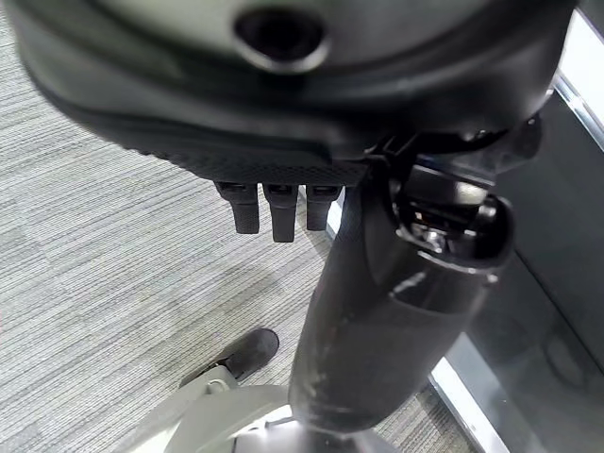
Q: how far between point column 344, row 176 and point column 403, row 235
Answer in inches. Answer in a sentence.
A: In the real scene, point column 344, row 176 and point column 403, row 235 are separated by 1.1 inches, point to point.
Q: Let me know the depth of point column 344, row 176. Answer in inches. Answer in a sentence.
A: The distance between the lens and point column 344, row 176 is 3.3 inches.
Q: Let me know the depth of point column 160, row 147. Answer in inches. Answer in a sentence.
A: Point column 160, row 147 has a depth from the camera of 2.5 inches.
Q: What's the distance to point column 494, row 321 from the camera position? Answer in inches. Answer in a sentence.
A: Point column 494, row 321 has a depth from the camera of 23.0 inches.
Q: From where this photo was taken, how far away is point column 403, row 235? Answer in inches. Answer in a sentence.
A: From where the picture was taken, point column 403, row 235 is about 2.5 inches away.
